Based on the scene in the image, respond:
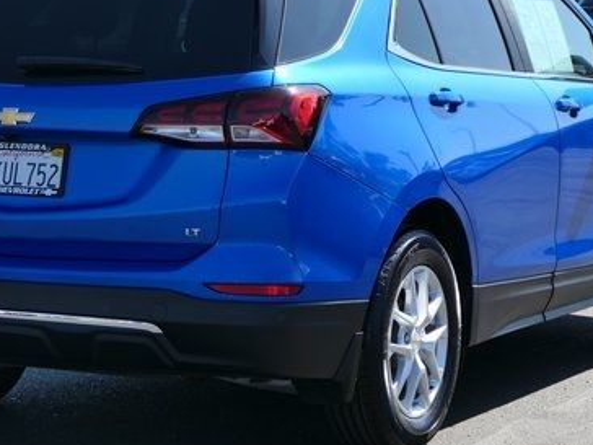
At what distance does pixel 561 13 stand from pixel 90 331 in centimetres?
296

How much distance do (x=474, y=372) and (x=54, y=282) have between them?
2710mm

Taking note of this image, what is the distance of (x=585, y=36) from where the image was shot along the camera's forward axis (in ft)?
26.2

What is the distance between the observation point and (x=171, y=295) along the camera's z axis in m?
5.70

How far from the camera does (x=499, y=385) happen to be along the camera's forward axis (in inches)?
306

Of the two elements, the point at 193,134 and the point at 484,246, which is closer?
the point at 193,134

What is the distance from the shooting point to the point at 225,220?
5700 mm

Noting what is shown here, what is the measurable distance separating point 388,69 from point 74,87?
1073mm

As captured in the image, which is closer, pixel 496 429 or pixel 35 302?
pixel 35 302

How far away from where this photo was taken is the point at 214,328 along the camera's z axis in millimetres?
5702

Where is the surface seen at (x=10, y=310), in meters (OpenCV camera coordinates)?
(-0.87, 0.27, 5.86)

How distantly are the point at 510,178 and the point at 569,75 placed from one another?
0.92 m

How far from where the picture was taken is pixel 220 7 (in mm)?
5855

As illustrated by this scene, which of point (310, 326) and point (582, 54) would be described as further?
point (582, 54)

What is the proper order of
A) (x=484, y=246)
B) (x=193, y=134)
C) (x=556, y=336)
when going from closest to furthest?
(x=193, y=134), (x=484, y=246), (x=556, y=336)

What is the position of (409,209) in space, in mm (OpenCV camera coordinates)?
(363, -42, 6184)

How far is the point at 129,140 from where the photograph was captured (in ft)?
18.9

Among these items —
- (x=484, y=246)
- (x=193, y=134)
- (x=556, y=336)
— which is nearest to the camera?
(x=193, y=134)

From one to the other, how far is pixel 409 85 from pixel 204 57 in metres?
0.88

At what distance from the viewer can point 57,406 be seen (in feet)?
23.7

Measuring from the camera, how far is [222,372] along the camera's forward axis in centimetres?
583

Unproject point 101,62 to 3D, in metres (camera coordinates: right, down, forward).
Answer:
(-0.59, -0.49, 5.84)

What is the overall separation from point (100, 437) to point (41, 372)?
3.77 feet
